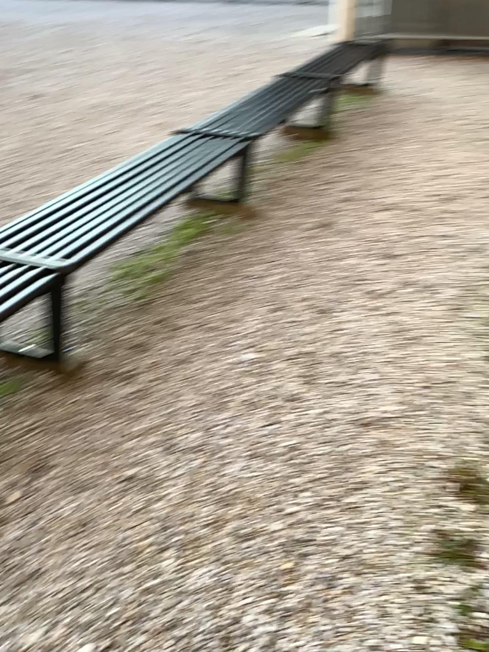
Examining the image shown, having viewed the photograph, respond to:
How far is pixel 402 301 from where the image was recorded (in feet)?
11.0

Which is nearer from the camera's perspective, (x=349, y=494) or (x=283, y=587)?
(x=283, y=587)

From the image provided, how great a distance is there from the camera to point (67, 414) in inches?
102

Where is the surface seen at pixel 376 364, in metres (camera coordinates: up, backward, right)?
(-0.16, -2.87, 0.54)

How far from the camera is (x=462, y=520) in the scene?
7.00 feet

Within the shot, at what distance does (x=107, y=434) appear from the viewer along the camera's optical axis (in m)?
2.49

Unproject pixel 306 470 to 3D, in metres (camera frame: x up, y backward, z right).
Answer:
(-0.48, -2.33, 0.20)

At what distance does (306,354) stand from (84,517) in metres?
1.18

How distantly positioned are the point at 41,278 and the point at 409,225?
239cm

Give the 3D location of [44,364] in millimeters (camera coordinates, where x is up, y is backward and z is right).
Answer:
(-159, -2902, -822)

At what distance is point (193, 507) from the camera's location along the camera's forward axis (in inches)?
85.7

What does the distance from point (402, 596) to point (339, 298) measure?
5.61 ft

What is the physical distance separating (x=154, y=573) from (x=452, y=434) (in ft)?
3.80

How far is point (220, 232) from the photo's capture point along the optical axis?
414cm

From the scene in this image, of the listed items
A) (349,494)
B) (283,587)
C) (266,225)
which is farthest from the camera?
(266,225)

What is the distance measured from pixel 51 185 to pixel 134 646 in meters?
3.55

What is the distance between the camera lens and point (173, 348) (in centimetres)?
300

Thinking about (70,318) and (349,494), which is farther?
(70,318)

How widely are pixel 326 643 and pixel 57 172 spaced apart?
3.87m

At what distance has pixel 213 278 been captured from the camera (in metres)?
3.59

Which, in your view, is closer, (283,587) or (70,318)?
(283,587)

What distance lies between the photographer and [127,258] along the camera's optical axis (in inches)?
151

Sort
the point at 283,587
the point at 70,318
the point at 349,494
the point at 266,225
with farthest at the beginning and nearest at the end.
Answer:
the point at 266,225
the point at 70,318
the point at 349,494
the point at 283,587
